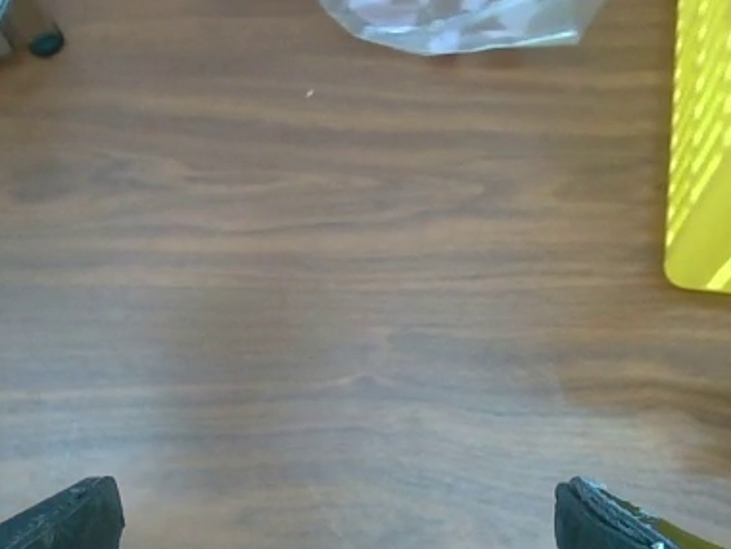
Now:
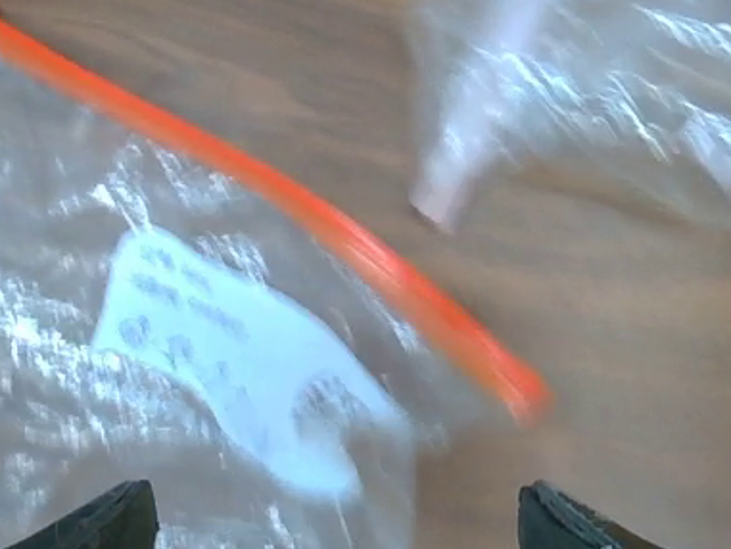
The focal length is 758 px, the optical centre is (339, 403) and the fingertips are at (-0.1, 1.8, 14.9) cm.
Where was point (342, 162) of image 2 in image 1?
[215, 196]
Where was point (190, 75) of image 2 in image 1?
[124, 164]
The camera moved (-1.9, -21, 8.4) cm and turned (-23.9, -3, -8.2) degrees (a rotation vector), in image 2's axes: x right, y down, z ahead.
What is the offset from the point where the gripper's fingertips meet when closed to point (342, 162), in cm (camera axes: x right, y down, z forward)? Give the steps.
Same point in image 1: (215, 196)
Lens distortion: small
Corrected for the turn = (215, 196) rotated by (23.9, 3, 8.2) degrees = (295, -229)
Parallax in y = -229 - 162 = -391 px
Pixels from centre = -229 - 403 = -632 px
Depth = (focal length * move down - pixels from centre * move ahead) / parallax = (758 * (-21) - (-632) * 8.4) / (-391) = (-15918 - (-5308.8)) / (-391) = -10609.2 / (-391) = 27.1 cm
Right of the camera = (x - centre x) * depth / focal length = (342 - 339) * 27.1 / 758 = 0.1 cm
Down from the camera = (y - centre y) * depth / focal length = (162 - 403) * 27.1 / 758 = -8.6 cm
Offset = (right, down, depth) - fingertips = (0.1, -8.6, 27.1) - (-0.1, 1.8, 14.9) = (0.2, -10.4, 12.2) cm
Is that point where the fingertips would close? no
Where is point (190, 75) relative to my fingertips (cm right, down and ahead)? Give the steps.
Same point in image 1: (124, 164)
Lens distortion: small
Corrected for the turn = (124, 164) rotated by (23.9, 3, 8.2) degrees = (186, -294)
Parallax in y = -294 - 75 = -369 px
Pixels from centre = -294 - 403 = -697 px
Depth = (focal length * move down - pixels from centre * move ahead) / parallax = (758 * (-21) - (-697) * 8.4) / (-369) = (-15918 - (-5854.8)) / (-369) = -10063.2 / (-369) = 27.3 cm
Right of the camera = (x - centre x) * depth / focal length = (190 - 339) * 27.3 / 758 = -5.4 cm
Down from the camera = (y - centre y) * depth / focal length = (75 - 403) * 27.3 / 758 = -11.8 cm
Offset = (right, down, depth) - fingertips = (-5.4, -11.8, 27.3) - (-0.1, 1.8, 14.9) = (-5.3, -13.6, 12.4) cm
Is that point where the fingertips would close? no
